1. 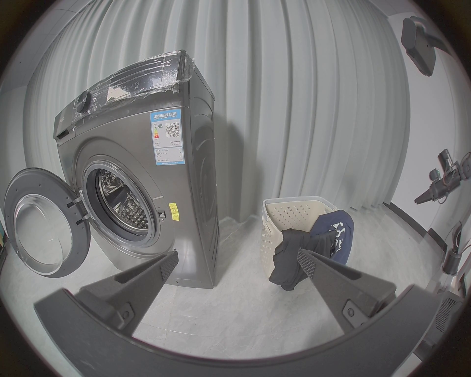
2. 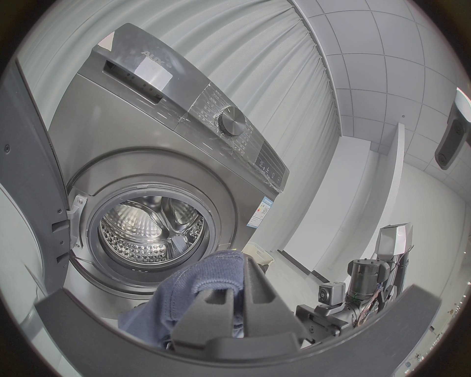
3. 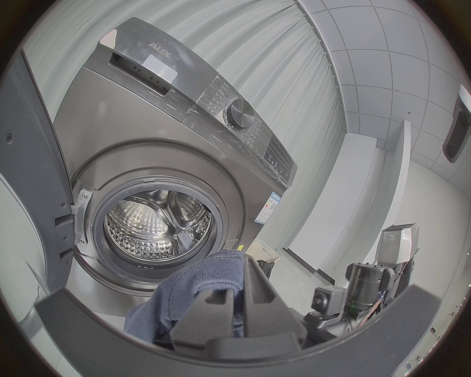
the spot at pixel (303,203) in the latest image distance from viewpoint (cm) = 180
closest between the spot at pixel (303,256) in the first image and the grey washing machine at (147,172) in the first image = spot at pixel (303,256) in the first image
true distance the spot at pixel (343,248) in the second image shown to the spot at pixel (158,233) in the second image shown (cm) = 269
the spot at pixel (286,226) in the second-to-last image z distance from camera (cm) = 185
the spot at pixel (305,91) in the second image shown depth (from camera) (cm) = 110
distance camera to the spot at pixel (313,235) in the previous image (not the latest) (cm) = 196
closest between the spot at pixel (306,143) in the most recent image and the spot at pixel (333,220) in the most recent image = spot at pixel (306,143) in the most recent image
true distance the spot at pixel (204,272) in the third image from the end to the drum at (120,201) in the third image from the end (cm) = 57
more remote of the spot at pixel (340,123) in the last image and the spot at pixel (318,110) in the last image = spot at pixel (340,123) in the last image
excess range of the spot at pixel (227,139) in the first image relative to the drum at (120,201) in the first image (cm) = 24
